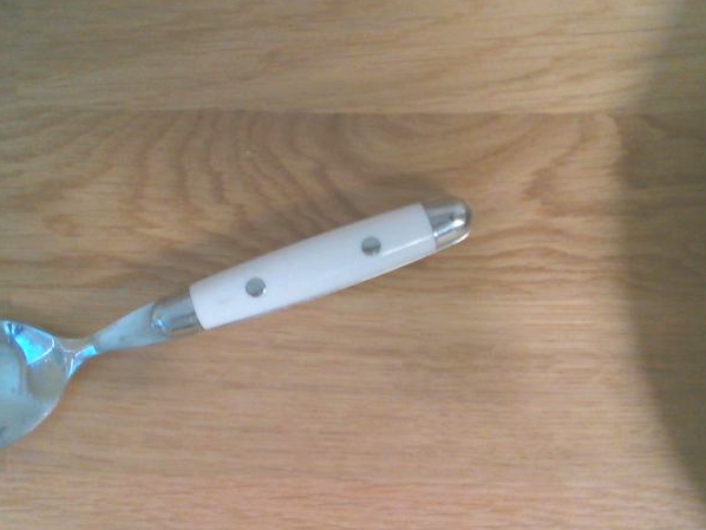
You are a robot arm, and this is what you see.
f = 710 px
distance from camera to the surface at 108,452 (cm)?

Approx. 20 cm

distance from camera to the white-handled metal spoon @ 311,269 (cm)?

Approx. 18 cm

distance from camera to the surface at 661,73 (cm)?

Approx. 20 cm

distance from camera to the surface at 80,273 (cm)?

Approx. 20 cm

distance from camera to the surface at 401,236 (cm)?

Approx. 18 cm

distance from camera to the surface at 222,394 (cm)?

Approx. 20 cm

